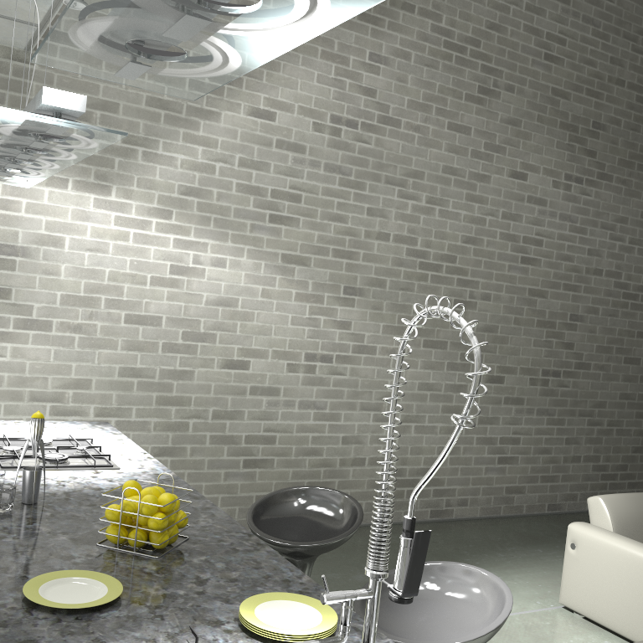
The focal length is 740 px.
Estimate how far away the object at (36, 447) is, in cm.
230.9
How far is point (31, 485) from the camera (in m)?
2.281
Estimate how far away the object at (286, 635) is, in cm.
163.0
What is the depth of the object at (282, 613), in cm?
163.0
